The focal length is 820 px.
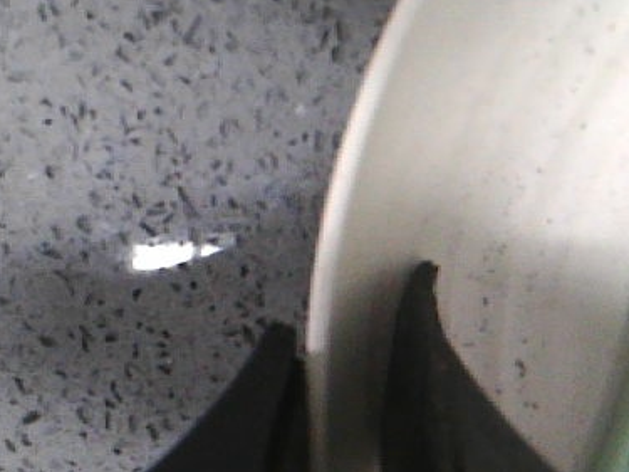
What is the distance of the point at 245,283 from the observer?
5.48 inches

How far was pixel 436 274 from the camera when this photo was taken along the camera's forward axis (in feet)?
0.430

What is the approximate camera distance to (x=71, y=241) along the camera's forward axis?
141 millimetres

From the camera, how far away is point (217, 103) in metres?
0.135

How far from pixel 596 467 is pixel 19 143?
0.372ft

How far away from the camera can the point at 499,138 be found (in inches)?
5.19

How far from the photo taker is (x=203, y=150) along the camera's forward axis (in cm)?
13.7

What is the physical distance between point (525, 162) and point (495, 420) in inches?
2.27

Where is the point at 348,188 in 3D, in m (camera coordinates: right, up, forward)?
(0.005, 0.007, 0.118)

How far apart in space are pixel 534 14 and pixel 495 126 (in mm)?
18

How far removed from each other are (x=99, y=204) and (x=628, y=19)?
0.303 feet

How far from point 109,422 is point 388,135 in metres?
0.070

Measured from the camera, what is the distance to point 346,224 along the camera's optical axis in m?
0.119

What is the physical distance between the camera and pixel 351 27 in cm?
13.1

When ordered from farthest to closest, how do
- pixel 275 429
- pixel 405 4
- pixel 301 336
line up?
pixel 301 336 → pixel 405 4 → pixel 275 429

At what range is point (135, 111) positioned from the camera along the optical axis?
5.39 inches

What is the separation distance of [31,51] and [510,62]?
0.078 meters

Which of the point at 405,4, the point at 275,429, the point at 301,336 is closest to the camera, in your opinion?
the point at 275,429

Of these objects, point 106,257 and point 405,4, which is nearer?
point 405,4

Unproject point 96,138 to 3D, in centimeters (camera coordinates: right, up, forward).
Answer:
(-3.6, 1.6, 13.8)

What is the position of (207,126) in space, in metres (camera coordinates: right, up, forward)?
(-0.018, 0.018, 0.136)

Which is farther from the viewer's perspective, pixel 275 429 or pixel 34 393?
pixel 34 393
